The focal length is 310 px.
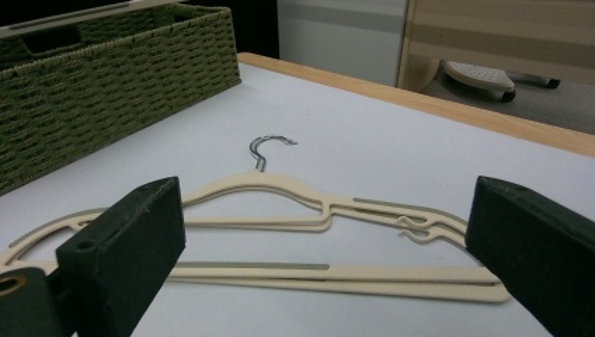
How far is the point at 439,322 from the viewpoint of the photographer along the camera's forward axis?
204mm

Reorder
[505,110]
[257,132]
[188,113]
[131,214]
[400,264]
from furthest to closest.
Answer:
[505,110] > [188,113] > [257,132] > [400,264] > [131,214]

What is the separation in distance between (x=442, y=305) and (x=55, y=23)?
0.68m

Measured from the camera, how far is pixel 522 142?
0.36 meters

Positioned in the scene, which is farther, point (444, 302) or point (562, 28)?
point (562, 28)

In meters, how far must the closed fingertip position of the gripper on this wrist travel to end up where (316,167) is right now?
0.23

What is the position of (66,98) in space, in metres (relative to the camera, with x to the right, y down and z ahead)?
(-0.268, -0.080, 0.352)

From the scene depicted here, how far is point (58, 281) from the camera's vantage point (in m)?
0.06

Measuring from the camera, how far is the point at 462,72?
1.70 m

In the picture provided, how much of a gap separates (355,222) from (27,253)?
29.8 cm

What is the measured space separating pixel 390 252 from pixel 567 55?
4.299 ft

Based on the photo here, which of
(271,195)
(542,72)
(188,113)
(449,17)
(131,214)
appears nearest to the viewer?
(131,214)

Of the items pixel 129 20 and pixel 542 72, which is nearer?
pixel 129 20

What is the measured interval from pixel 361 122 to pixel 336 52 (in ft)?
4.25

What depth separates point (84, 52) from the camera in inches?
13.78

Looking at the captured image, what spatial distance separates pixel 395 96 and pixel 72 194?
474 millimetres

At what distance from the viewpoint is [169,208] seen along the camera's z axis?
0.08m

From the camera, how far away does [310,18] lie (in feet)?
5.10

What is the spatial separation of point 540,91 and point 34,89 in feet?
7.13

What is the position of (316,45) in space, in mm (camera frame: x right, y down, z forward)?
(104, -652, 1623)

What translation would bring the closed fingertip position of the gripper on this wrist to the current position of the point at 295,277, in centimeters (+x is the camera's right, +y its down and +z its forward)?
(-1.0, 7.8, 12.4)

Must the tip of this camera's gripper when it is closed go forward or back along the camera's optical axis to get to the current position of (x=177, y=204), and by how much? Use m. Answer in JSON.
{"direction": "back", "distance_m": 0.028}

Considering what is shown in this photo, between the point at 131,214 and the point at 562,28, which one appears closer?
the point at 131,214

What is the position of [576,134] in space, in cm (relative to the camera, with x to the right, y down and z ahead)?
(36.5, -4.4, 39.6)

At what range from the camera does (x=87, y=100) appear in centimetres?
36.8

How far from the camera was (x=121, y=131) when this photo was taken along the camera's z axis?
0.41m

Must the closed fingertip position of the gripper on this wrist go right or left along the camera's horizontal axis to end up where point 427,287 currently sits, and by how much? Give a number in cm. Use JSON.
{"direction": "right", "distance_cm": 8.7}
